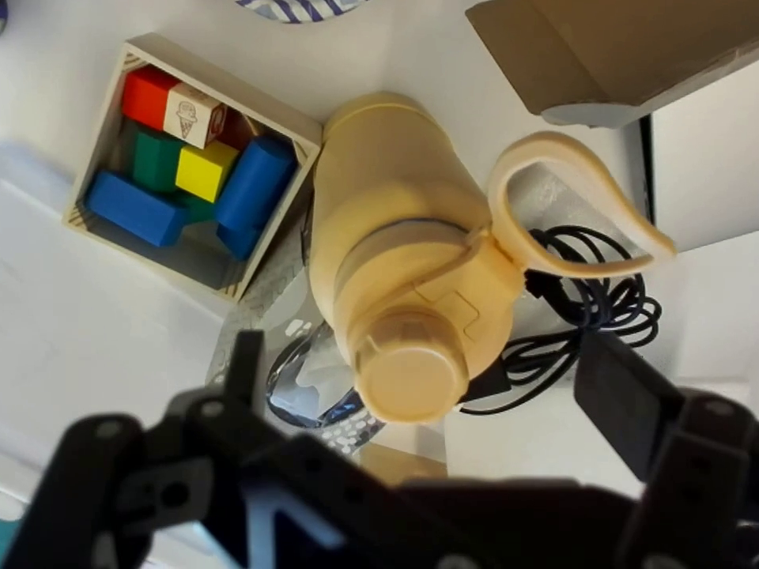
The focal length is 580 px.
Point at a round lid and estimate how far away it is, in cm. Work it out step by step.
Pixel: (413, 378)
Opposite edges: (406, 312), (416, 422)
Size in the image = √((416 − 406)² + (422 − 312)²) = 110 px
Physical size ≈ 4.1 cm
Distance = focal length × physical size / size in the image = 580 × 4.1 / 110 = 21.6 cm
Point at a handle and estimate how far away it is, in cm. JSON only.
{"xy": [553, 151], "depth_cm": 17.3}
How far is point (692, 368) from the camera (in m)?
0.506
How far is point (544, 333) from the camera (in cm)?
47.8
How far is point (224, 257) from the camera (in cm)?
47.1
